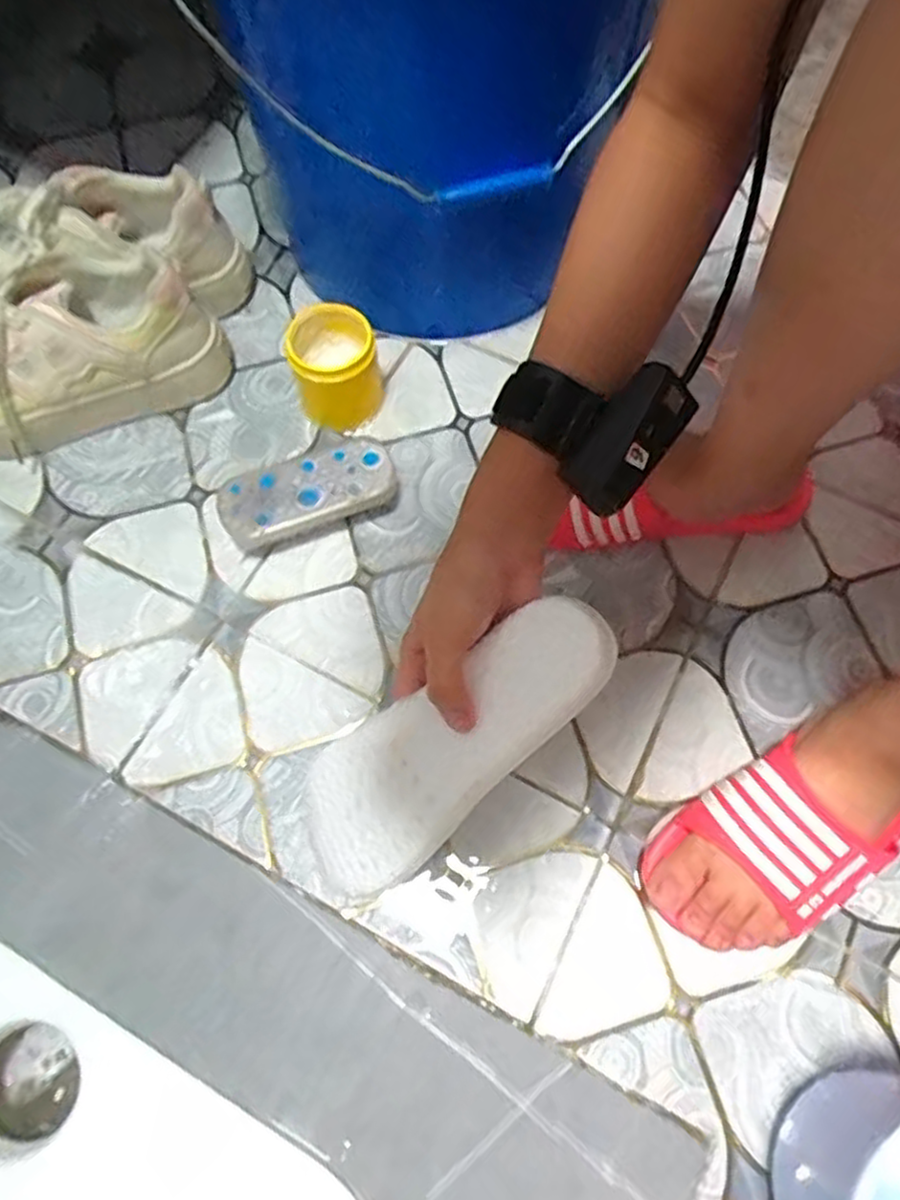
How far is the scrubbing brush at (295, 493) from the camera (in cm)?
52.5
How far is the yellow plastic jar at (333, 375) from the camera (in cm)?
55.1
